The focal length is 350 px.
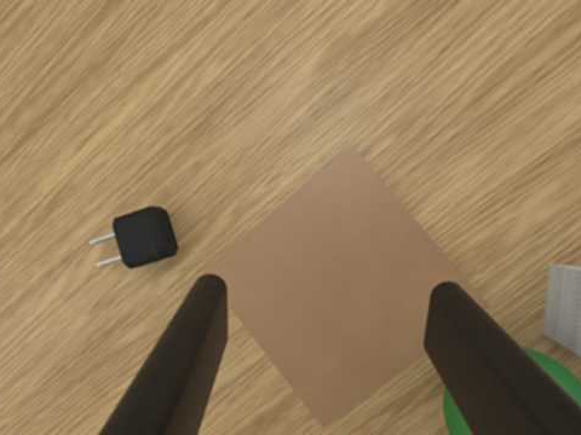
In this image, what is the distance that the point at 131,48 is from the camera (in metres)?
0.202

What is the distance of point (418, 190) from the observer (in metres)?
0.178

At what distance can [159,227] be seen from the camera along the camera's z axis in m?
0.182

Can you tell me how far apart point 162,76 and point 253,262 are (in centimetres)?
11.6

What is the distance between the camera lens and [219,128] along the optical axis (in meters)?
0.194

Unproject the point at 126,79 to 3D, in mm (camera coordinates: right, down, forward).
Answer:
(-94, -79, 202)

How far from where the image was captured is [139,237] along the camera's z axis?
18.1 centimetres

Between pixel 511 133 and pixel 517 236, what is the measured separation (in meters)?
0.050

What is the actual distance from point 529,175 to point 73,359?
268 millimetres

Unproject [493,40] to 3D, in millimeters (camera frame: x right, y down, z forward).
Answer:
(99, -86, 172)

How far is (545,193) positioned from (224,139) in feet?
0.535

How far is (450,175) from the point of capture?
175mm

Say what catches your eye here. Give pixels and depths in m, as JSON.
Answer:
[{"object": "tile", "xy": [337, 285], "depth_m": 0.183}, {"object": "plug", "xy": [142, 237], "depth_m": 0.181}]

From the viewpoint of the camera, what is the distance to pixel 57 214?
0.210 metres

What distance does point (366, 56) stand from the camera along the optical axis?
181 millimetres
